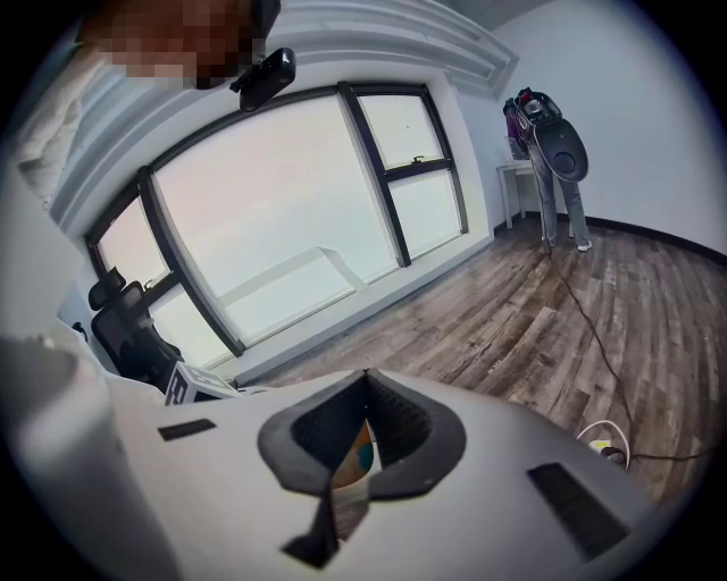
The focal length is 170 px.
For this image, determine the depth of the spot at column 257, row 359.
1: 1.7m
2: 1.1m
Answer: 2
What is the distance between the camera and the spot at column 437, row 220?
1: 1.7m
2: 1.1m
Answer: 1
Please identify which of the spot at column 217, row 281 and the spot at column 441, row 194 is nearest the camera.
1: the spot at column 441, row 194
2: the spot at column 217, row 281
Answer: 2
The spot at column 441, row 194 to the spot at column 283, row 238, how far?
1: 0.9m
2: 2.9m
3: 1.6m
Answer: 3
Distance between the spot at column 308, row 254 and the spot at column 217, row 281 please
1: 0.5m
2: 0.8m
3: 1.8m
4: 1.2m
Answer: 2
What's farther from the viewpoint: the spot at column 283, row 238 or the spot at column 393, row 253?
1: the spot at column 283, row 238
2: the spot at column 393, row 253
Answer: 2
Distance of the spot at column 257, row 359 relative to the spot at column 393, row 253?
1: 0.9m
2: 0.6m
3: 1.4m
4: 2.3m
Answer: 3
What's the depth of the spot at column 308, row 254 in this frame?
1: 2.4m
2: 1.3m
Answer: 2
